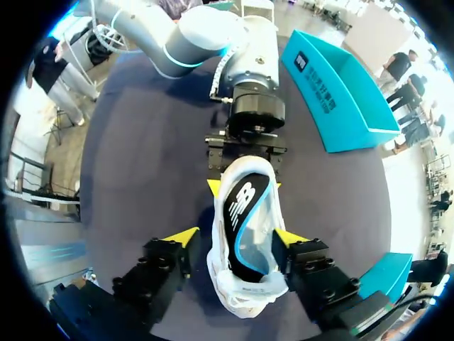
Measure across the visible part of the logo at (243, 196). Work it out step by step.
Actual size ≈ 5.0 cm
Endpoints: (230, 220), (251, 184)
Apparent size = √((251 − 230)² + (220 − 184)²) = 42 px
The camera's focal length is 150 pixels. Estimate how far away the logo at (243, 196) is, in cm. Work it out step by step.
Depth = focal length × actual size / apparent size = 150 × 5.0 / 42 = 17.9 cm
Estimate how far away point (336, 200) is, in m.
0.298
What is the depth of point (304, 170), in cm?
30.3
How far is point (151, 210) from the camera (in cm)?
24.6
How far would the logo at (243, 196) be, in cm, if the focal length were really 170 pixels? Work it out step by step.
Depth = focal length × actual size / apparent size = 170 × 5.0 / 42 = 20.2 cm
